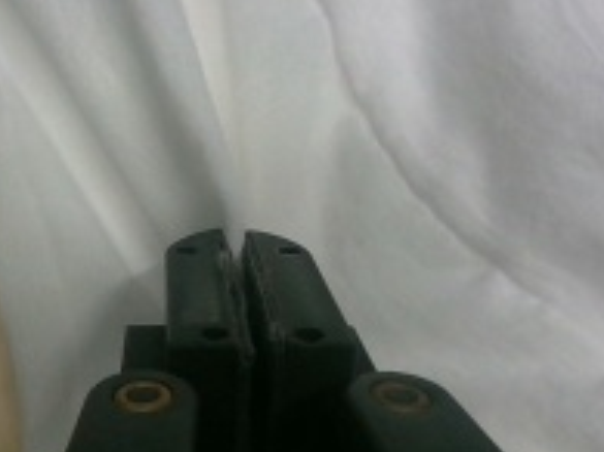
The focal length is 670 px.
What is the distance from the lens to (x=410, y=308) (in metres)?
0.143

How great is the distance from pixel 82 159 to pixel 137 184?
0.015 m

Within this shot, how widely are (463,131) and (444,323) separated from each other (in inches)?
2.12

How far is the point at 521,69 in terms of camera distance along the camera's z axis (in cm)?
18.1

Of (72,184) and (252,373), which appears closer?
(252,373)

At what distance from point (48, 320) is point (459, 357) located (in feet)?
0.262

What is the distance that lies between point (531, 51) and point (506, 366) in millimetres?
86

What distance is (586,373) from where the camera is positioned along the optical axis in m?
0.139

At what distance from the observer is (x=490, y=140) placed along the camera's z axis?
0.173 meters

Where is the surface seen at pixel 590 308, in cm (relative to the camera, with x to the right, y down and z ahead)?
(5.7, 1.7, 14.9)

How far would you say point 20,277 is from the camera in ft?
0.407

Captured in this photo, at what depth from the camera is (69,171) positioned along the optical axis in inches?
5.57

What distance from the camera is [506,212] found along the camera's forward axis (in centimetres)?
16.0

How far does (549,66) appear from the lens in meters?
0.182

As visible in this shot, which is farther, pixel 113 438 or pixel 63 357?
pixel 63 357

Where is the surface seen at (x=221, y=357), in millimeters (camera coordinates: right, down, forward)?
(-10, 16, 81)

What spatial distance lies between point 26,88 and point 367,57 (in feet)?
0.277

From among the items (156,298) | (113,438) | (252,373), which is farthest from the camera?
(156,298)

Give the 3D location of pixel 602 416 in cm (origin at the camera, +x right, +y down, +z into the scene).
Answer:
(5.4, 3.5, 13.3)

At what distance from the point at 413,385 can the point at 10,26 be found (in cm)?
13.2

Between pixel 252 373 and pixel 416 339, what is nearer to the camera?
pixel 252 373

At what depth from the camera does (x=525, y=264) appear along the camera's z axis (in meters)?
0.153

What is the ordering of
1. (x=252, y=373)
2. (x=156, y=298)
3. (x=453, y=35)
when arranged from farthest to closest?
(x=453, y=35)
(x=156, y=298)
(x=252, y=373)
